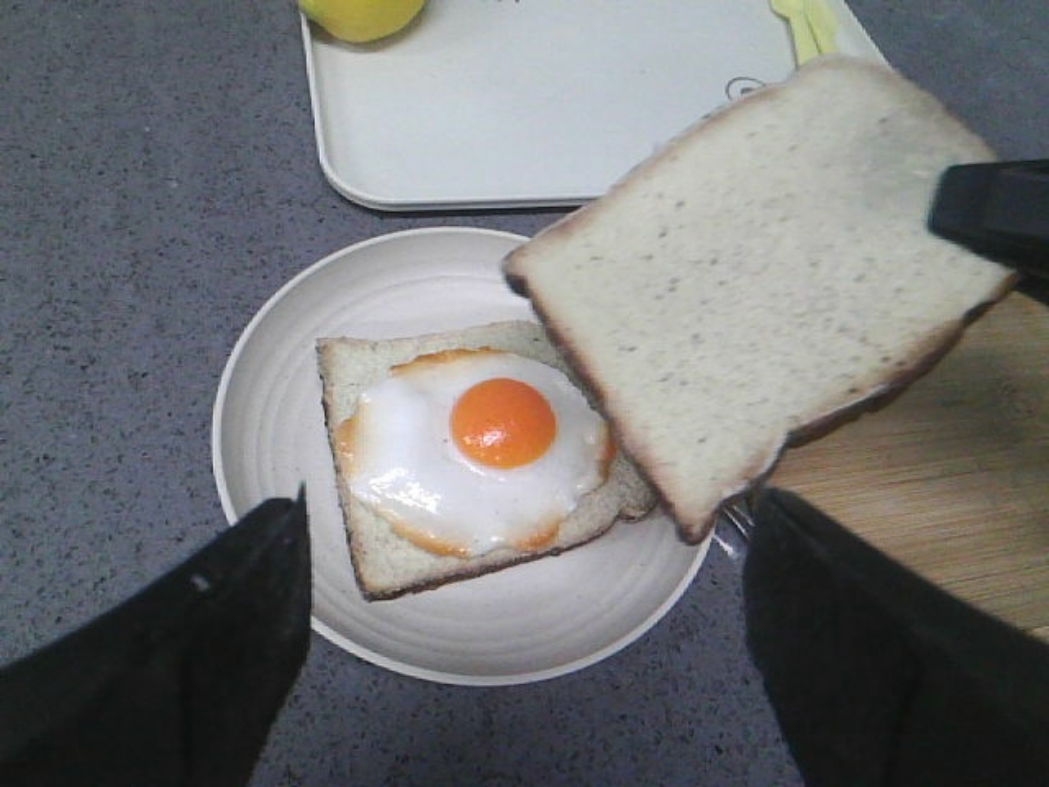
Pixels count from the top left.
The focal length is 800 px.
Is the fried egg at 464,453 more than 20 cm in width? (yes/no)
No
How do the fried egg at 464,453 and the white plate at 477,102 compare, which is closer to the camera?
The fried egg
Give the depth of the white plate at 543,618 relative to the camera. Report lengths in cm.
29.6 cm
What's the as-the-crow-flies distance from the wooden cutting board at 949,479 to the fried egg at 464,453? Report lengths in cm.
21.7 cm
